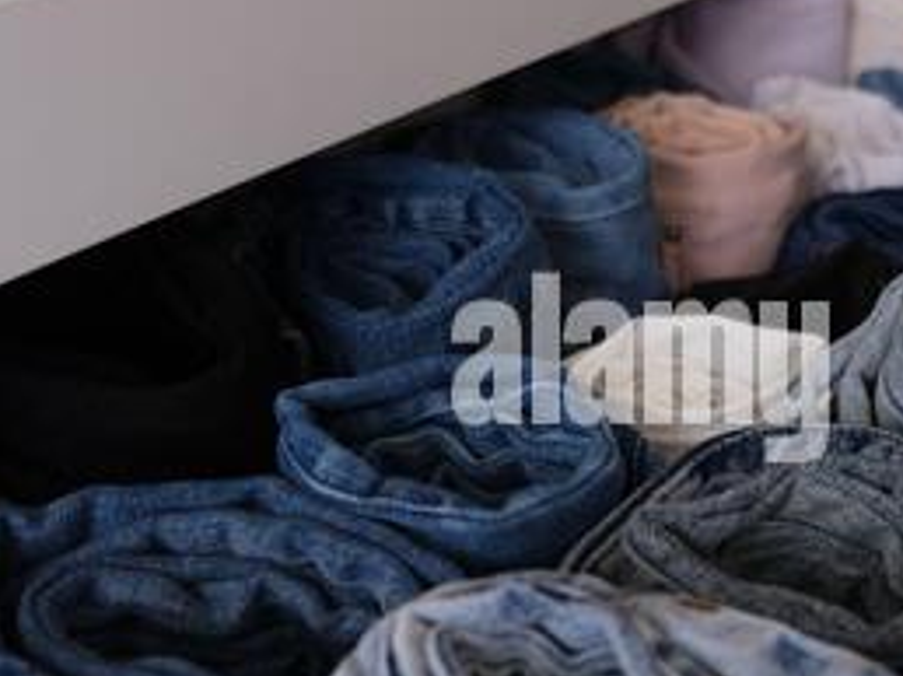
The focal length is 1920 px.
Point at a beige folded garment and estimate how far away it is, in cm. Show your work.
Position in the image: (705, 380)
Edges: (572, 376), (827, 383)
Size in the image = sqrt((827 - 572)**2 + (383 - 376)**2) = 255 px
True size ~ 8.9 cm
Depth = focal length * true size / size in the image = 1920 * 8.9 / 255 = 67.0 cm
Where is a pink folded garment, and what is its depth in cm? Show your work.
Position in the image: (719, 183)
Edges: (677, 96), (761, 271)
Size in the image = sqrt((761 - 677)**2 + (271 - 96)**2) = 194 px
True size ~ 8.3 cm
Depth = focal length * true size / size in the image = 1920 * 8.3 / 194 = 82.1 cm
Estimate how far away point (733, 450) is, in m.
0.59
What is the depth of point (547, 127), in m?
0.78
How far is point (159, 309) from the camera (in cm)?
64.3
